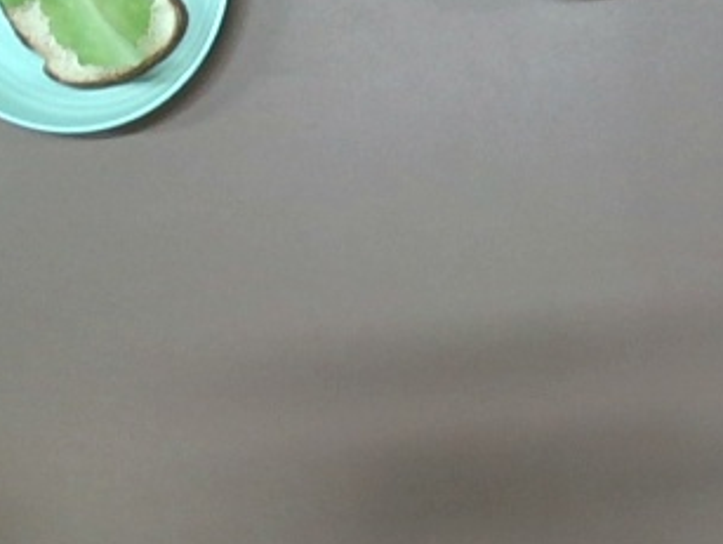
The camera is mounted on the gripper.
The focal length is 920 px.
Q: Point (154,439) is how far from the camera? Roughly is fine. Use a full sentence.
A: The estimated depth of point (154,439) from the camera is 24 inches.
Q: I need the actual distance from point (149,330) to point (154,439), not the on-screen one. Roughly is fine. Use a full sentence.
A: Measured point to point, point (149,330) and point (154,439) are 3 inches apart.
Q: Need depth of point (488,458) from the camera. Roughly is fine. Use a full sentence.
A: The camera sees point (488,458) at a depth of 22 inches.
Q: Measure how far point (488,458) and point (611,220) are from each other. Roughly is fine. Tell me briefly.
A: Straight-line distance, point (488,458) to point (611,220): 7 inches.
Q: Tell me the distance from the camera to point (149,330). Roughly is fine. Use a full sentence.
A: Looking through the camera, point (149,330) is about 23 inches away.
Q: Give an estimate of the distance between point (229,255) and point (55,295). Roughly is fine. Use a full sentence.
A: Measured in 3D, the distance from point (229,255) to point (55,295) is 5 inches.
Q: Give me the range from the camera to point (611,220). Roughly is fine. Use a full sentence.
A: The camera's distance to point (611,220) comes out to 21 inches.
